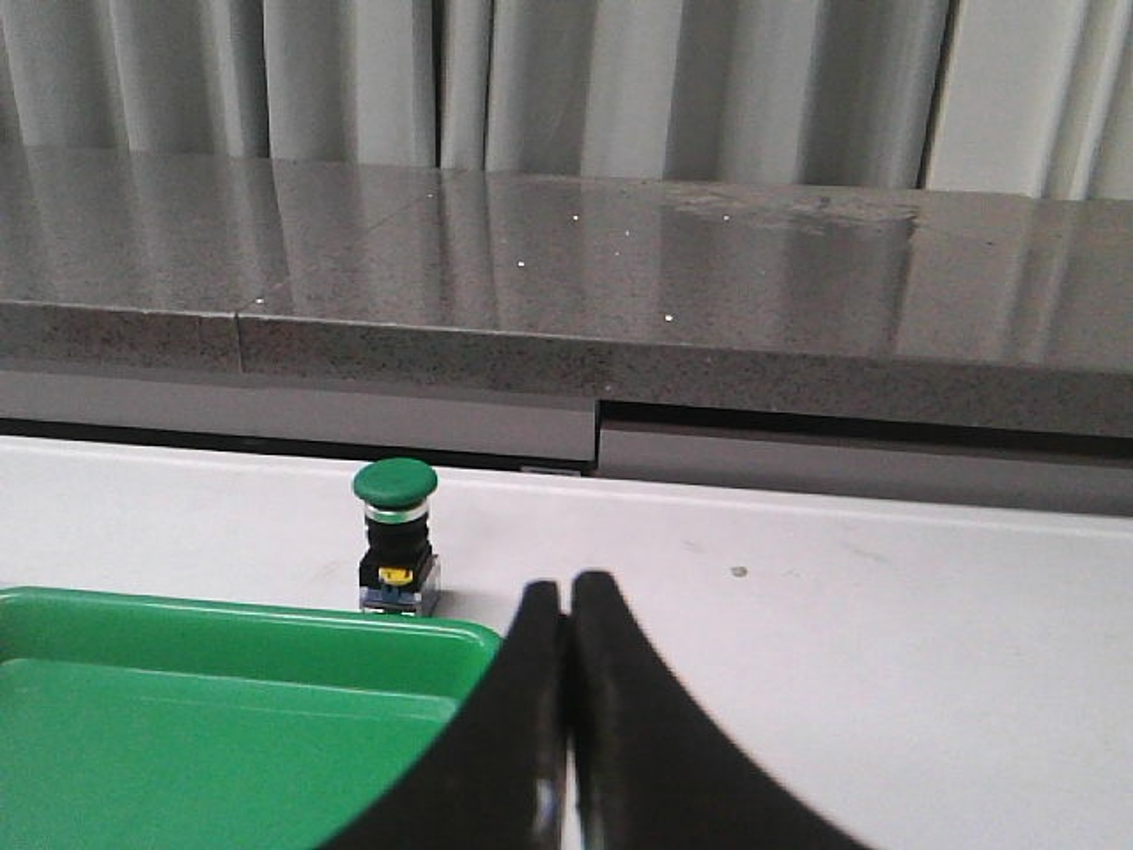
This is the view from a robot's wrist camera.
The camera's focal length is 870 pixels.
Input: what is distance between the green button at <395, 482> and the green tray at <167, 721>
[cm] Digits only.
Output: 13.2
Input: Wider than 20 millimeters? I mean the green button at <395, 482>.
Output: Yep.
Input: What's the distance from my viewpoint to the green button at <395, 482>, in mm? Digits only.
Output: 393
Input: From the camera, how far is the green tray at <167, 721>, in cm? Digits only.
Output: 35.9
